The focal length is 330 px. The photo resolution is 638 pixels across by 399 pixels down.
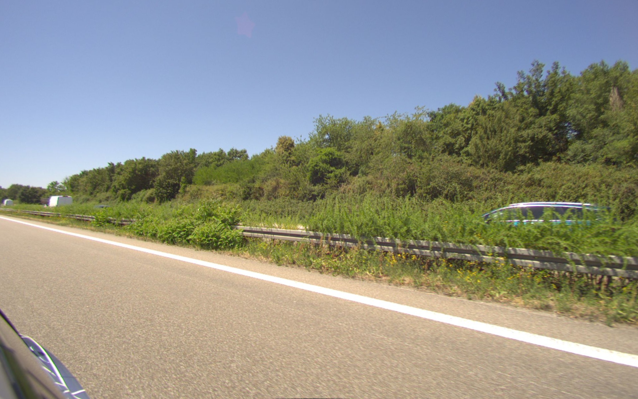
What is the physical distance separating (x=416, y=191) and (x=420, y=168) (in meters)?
2.22

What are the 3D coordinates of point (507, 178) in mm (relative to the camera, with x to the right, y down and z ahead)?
(15768, -1584, 26990)

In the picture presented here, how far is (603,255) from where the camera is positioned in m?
4.93

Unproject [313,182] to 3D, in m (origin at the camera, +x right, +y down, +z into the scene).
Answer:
(-0.07, -1.88, 41.00)

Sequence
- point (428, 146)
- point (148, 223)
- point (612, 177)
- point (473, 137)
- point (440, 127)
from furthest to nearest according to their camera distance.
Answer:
point (440, 127) → point (428, 146) → point (473, 137) → point (612, 177) → point (148, 223)

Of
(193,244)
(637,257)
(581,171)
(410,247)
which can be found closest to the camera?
(637,257)

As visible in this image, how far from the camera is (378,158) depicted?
36714 mm

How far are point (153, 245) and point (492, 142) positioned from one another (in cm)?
2745

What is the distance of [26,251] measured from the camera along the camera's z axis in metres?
10.3

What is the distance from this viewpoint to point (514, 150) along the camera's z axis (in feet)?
90.0

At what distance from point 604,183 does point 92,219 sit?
113 feet

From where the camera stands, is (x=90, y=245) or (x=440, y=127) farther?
(x=440, y=127)

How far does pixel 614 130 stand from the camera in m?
24.5

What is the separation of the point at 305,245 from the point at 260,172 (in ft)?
168

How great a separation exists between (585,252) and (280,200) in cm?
3973

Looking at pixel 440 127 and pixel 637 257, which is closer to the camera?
pixel 637 257

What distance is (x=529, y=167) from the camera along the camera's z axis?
84.6 ft

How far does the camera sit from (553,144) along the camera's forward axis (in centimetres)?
2779

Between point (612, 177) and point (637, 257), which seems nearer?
point (637, 257)

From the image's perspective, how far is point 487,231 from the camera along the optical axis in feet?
20.7

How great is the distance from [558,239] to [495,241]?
1.01 m

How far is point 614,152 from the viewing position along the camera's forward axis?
23107mm

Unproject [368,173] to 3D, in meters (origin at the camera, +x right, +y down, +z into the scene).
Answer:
(5.69, -2.49, 34.67)
